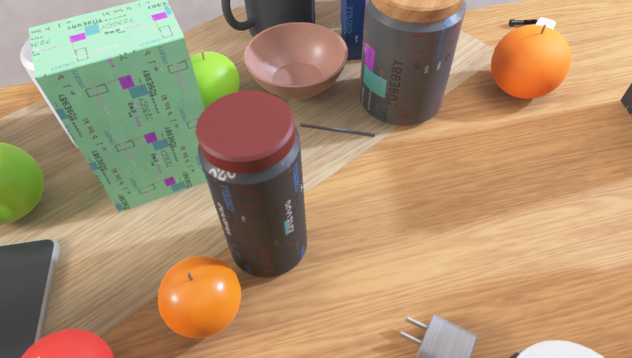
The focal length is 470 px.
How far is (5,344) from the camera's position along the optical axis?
1.167ft

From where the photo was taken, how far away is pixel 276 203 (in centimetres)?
31.1

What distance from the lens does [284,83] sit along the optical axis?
1.757ft

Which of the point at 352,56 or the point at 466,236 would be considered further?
the point at 352,56

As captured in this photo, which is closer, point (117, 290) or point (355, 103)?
point (117, 290)

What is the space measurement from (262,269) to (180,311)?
0.241ft

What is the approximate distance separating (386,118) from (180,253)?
9.49 inches

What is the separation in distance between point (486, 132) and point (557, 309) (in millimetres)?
192

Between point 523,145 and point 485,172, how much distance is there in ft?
0.189

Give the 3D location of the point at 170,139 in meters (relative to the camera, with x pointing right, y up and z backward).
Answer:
(-0.123, 0.033, -0.398)

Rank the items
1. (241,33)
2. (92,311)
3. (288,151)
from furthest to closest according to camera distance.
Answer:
(241,33), (92,311), (288,151)

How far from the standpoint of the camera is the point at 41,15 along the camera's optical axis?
806 mm

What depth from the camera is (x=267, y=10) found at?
0.548 metres

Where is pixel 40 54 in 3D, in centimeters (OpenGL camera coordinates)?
(-19.0, 8.6, -32.6)

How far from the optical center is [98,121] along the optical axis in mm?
356

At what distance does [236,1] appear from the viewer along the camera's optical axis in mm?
872

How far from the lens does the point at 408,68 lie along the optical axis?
16.96 inches
